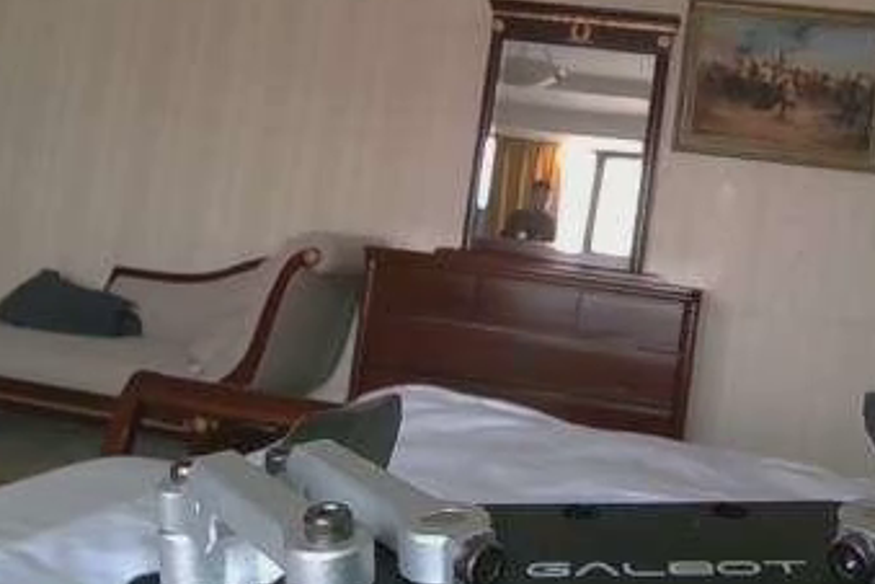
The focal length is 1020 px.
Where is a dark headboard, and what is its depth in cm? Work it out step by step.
Position in the image: (589, 347)
Edges: (362, 314), (692, 358)
Size in pixels = sqrt((692 - 362)^2 + (358 - 314)^2) = 333 px
Real size ≈ 109.1 cm
Depth = focal length * real size / size in pixels = 1020 * 109.1 / 333 = 334.2 cm
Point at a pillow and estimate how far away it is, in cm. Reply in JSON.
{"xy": [45, 303], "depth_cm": 360.3}
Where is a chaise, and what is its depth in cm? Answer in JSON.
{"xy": [261, 324], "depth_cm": 315.4}
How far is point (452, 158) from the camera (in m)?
3.83
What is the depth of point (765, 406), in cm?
359.0
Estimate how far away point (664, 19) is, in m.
3.70
